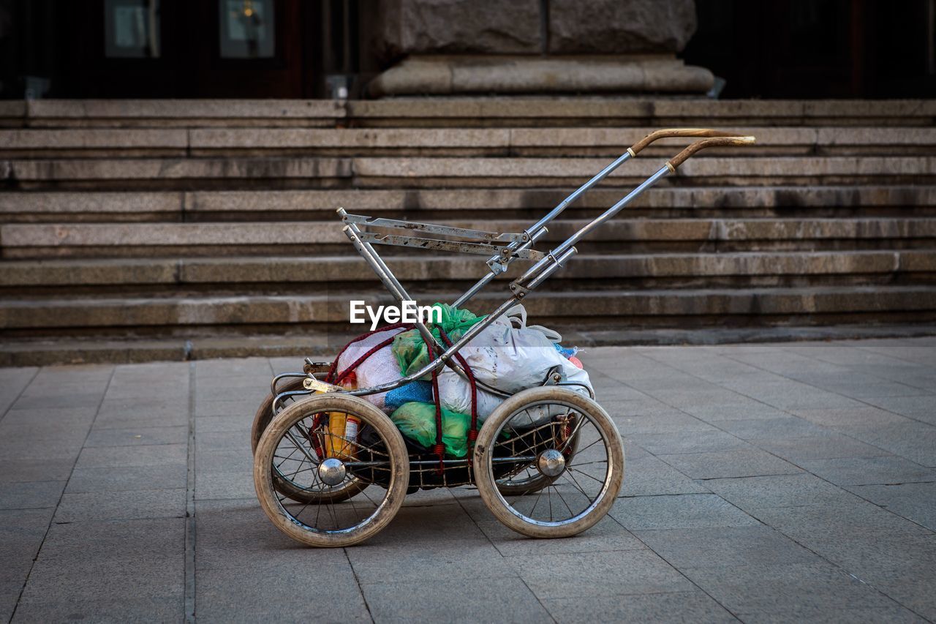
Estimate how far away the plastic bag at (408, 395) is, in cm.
463.7
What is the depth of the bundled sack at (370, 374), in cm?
467.6
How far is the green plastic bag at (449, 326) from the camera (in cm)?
470.7
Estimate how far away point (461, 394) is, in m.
4.62
